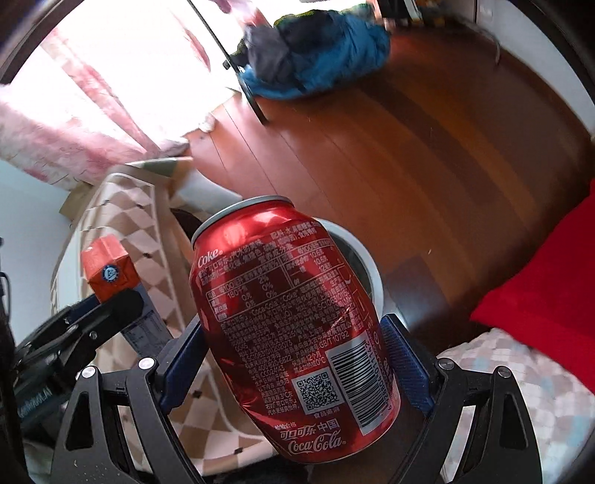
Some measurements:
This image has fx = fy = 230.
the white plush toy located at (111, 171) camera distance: white plush toy not visible
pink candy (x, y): not visible
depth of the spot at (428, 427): 0.042 metres
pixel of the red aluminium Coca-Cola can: (293, 335)
